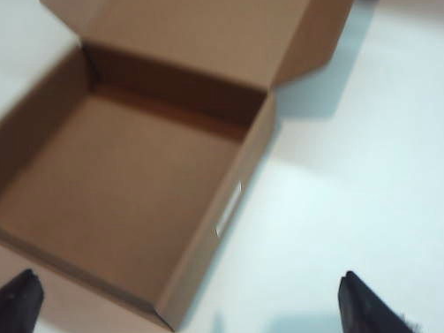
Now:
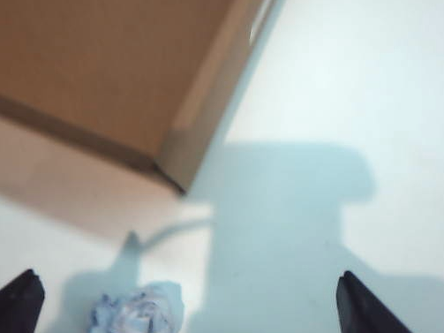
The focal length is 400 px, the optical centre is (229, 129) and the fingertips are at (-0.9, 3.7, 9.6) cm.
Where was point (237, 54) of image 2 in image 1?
[208, 243]
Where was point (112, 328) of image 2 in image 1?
out of view
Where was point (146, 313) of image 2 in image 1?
out of view
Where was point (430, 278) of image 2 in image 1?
out of view
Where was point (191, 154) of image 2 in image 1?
[178, 304]
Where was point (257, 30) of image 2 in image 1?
[224, 226]
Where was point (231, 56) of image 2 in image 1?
[202, 247]
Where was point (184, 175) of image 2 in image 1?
[173, 317]
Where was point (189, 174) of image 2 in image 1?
[177, 318]
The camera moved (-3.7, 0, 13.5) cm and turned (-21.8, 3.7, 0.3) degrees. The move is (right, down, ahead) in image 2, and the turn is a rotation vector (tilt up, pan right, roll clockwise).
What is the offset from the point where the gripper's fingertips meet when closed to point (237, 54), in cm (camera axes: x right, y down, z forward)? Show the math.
In image 1: (208, 243)
Lens distortion: small
Without the rotation = (208, 243) rotated by (21.8, -3.7, -0.3) degrees = (183, 88)
Disparity in x = 183 - 237 = -54 px
Pixels from centre = 183 - 229 = -46 px
Depth = (focal length · move right - pixels from centre · move ahead) / disparity = (400 · (-3.7) - (-46) · 13.5) / (-54) = (-1480 - (-621)) / (-54) = -859 / (-54) = 15.9 cm
Right of the camera = (x - centre x) · depth / focal length = (237 - 229) · 15.9 / 400 = 0.3 cm
Down from the camera = (y - centre y) · depth / focal length = (54 - 129) · 15.9 / 400 = -3.0 cm
From the fingertips = (right, down, depth) - fingertips = (0.3, -3.0, 15.9) - (-0.9, 3.7, 9.6) = (1.2, -6.7, 6.3) cm
Between the fingers? no
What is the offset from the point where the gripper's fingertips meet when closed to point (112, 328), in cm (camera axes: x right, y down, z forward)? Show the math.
In image 1: out of view, so can't triangulate
Depth by eye ≈ 14.3 cm
Right of the camera = (x - centre x) · depth / focal length = (112 - 229) · 14.3 / 400 = -4.2 cm
Down from the camera = (y - centre y) · depth / focal length = (328 - 129) · 14.3 / 400 = 7.1 cm
From the fingertips = (right, down, depth) - fingertips = (-4.2, 7.1, 14.3) - (-0.9, 3.7, 9.6) = (-3.3, 3.4, 4.7) cm
Between the fingers? no
